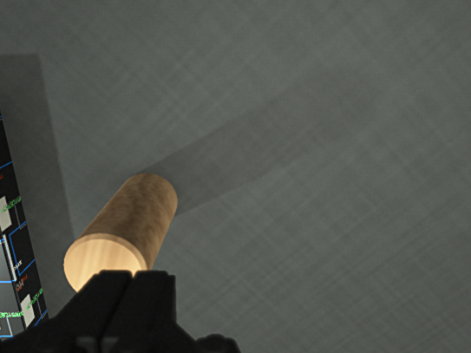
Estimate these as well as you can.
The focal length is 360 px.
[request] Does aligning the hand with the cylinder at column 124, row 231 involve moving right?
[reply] no
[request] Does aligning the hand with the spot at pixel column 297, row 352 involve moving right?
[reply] yes
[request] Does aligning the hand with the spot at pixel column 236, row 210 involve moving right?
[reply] yes
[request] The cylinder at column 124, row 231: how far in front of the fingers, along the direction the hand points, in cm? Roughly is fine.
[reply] 4 centimeters
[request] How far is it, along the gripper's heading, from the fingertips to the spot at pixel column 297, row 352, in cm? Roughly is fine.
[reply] 11 centimeters
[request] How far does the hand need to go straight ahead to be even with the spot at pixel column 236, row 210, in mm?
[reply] 100 millimeters
